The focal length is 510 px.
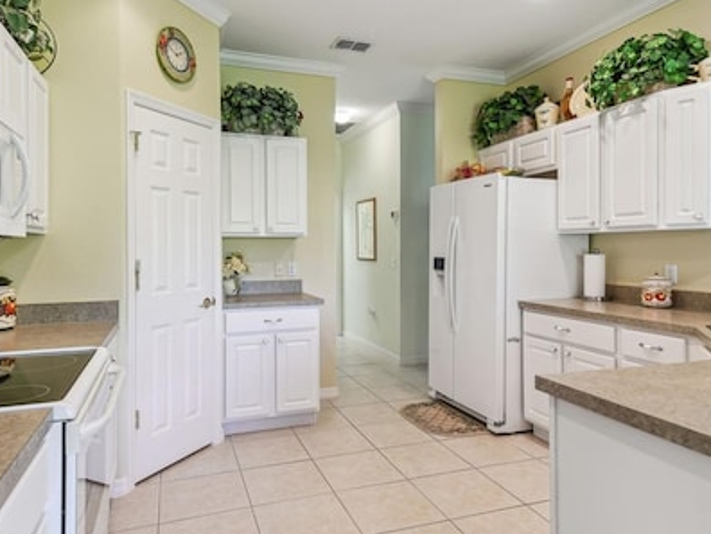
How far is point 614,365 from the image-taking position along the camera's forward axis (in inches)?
110

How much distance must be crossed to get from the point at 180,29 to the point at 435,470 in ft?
9.83

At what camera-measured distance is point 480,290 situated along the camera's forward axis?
3623mm

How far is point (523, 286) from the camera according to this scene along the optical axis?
138 inches

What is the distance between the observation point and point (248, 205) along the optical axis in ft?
12.3

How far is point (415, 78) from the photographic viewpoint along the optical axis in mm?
4621

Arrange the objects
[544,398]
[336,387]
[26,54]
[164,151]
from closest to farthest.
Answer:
[26,54], [164,151], [544,398], [336,387]

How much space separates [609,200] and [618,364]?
102 centimetres

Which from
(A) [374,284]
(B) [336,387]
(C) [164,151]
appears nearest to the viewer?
(C) [164,151]

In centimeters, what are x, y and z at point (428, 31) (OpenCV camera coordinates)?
(52, -171, 364)

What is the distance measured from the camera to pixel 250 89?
3.64 m

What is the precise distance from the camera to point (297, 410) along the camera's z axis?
358 cm

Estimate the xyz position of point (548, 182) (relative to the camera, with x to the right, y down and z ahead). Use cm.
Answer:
(134, -59, 354)

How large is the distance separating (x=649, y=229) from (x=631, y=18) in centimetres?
146

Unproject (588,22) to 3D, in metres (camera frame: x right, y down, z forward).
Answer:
(1.61, -1.70, 3.49)

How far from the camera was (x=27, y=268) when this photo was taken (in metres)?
2.44

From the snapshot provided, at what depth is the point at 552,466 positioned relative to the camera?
4.41 feet

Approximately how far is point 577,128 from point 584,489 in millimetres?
2722

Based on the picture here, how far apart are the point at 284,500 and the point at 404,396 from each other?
200 cm

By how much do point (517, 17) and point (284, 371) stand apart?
9.54ft

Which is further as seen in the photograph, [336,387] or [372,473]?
[336,387]

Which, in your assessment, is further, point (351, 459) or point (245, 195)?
point (245, 195)

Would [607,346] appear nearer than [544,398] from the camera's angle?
Yes
